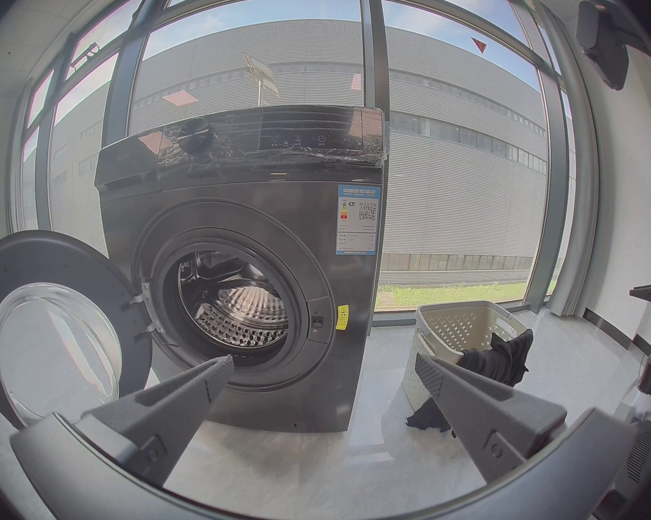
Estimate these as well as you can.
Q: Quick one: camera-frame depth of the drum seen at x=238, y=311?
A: The drum seen at x=238, y=311 has a depth from the camera of 0.636 meters.
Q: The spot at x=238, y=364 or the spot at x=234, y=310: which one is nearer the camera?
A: Between the spot at x=238, y=364 and the spot at x=234, y=310, the one closer to the camera is the spot at x=238, y=364.
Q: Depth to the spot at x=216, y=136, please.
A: The spot at x=216, y=136 lies at roughly 0.251 meters from the camera.
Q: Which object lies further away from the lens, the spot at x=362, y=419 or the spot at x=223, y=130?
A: Of the spot at x=362, y=419 and the spot at x=223, y=130, the one farther from the camera is the spot at x=362, y=419.
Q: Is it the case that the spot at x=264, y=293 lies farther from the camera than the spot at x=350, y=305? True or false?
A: true
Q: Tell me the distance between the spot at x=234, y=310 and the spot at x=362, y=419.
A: As the crow flies, the spot at x=234, y=310 to the spot at x=362, y=419 is 0.593 meters.
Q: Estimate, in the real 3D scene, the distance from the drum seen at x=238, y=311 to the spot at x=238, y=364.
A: The actual distance between the drum seen at x=238, y=311 and the spot at x=238, y=364 is close to 0.250 meters.
